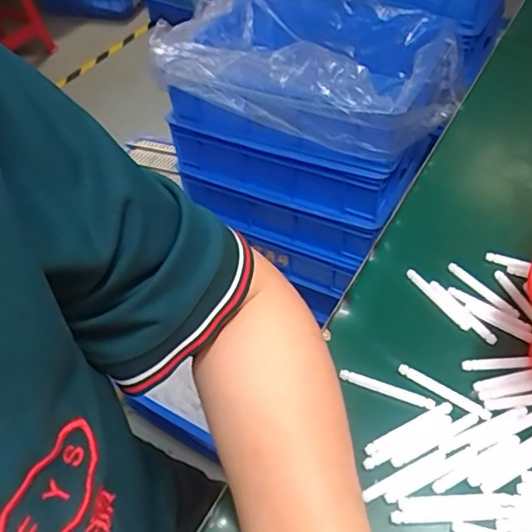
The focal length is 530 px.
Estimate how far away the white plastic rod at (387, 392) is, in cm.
32.6
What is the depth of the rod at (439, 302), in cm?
37.2
